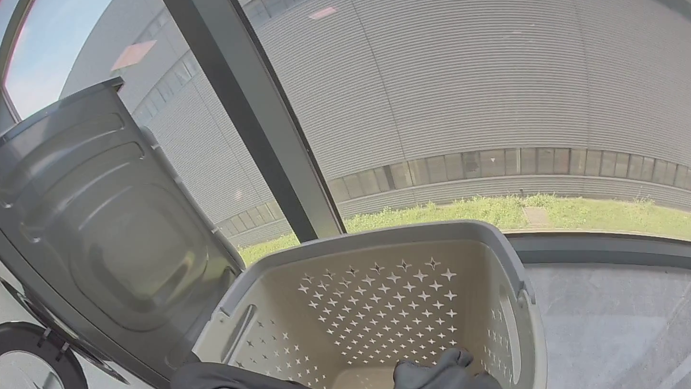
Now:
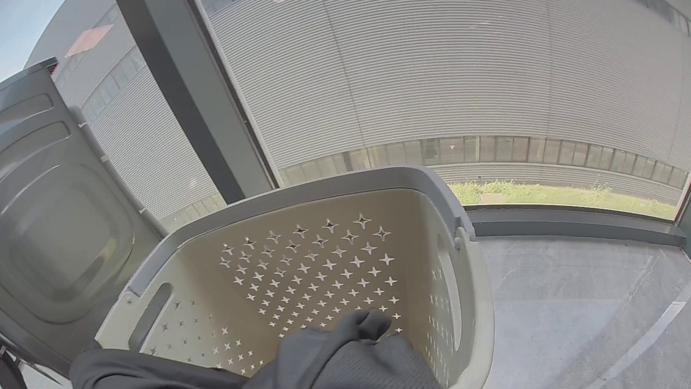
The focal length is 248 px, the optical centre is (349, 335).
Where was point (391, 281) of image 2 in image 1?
[452, 313]
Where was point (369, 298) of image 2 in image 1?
[430, 326]
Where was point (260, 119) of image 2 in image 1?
[323, 148]
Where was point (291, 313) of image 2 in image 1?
[356, 334]
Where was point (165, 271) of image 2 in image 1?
[251, 294]
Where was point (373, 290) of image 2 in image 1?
[434, 319]
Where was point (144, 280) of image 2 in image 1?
[233, 301]
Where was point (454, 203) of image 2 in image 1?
[519, 266]
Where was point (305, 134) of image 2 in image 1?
[365, 163]
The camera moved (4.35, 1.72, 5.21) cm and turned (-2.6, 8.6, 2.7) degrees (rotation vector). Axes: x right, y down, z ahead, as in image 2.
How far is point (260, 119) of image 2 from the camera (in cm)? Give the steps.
Same point in image 1: (323, 148)
Lens distortion: too large to triangulate
Depth by eye ≈ 48.0 cm
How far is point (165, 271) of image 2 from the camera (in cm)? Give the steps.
Same point in image 1: (251, 294)
Lens distortion: too large to triangulate
Depth by eye ≈ 29.2 cm
